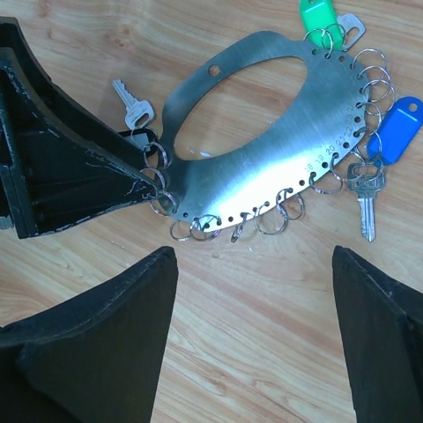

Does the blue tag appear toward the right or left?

right

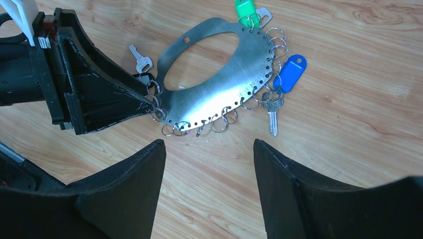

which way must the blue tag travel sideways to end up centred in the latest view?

left

